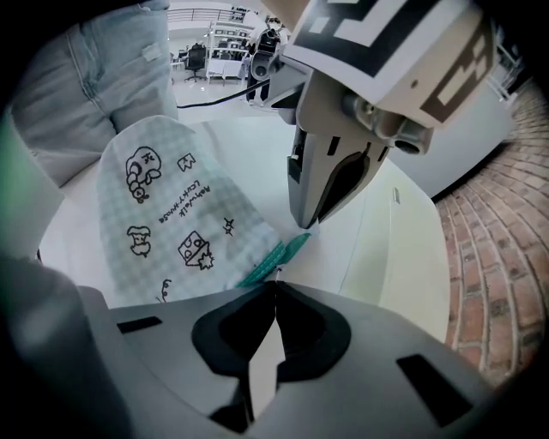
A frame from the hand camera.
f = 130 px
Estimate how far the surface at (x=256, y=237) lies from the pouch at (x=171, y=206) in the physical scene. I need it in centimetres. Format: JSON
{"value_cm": 7.5}

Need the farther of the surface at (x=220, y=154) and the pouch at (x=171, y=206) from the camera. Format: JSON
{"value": "surface at (x=220, y=154)"}

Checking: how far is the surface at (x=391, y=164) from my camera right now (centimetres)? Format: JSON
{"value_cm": 21.6}

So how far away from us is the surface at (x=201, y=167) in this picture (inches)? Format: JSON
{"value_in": 3.7}

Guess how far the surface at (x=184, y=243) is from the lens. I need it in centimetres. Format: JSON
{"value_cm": 8.3}

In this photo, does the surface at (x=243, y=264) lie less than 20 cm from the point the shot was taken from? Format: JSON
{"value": true}

